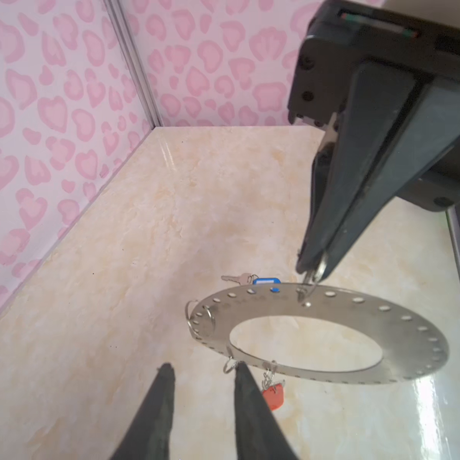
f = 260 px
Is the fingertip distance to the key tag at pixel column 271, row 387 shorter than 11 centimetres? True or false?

false

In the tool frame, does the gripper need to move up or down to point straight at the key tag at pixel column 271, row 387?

down

